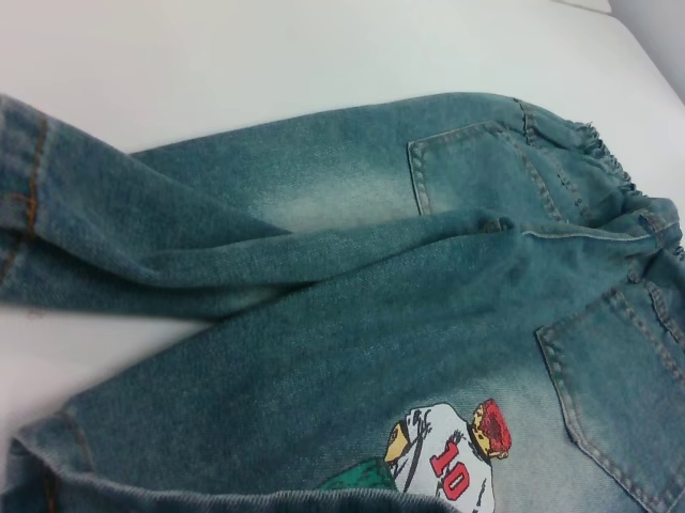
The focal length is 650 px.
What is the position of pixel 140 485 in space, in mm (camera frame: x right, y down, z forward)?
(-60, 71, 205)

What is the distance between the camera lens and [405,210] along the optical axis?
36.1cm

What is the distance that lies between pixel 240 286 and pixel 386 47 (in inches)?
10.10

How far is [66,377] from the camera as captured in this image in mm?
212

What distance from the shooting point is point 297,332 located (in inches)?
10.49

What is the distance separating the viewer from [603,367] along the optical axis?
394mm

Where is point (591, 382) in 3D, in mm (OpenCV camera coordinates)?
(148, 71, 379)

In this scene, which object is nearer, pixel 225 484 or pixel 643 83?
pixel 225 484

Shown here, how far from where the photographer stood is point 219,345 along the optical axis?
0.241 meters

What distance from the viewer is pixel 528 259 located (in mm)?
358

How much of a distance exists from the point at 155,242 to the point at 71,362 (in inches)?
2.04

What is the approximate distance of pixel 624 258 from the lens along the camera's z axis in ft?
1.454

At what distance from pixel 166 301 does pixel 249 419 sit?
52 mm

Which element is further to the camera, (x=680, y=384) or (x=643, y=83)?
(x=643, y=83)

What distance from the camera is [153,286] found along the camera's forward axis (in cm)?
22.8

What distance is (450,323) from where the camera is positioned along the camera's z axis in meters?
0.312

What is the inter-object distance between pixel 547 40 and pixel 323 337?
1.585ft

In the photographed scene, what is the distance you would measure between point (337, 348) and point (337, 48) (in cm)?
21.3

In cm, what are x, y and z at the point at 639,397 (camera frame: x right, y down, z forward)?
(18.5, 8.4, 40.1)

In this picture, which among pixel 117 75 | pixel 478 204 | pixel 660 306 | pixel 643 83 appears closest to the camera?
pixel 117 75

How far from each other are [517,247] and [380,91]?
13.9 centimetres

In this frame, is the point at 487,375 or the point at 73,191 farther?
the point at 487,375

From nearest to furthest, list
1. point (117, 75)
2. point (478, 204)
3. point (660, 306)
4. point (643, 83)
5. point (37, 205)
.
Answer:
1. point (37, 205)
2. point (117, 75)
3. point (478, 204)
4. point (660, 306)
5. point (643, 83)
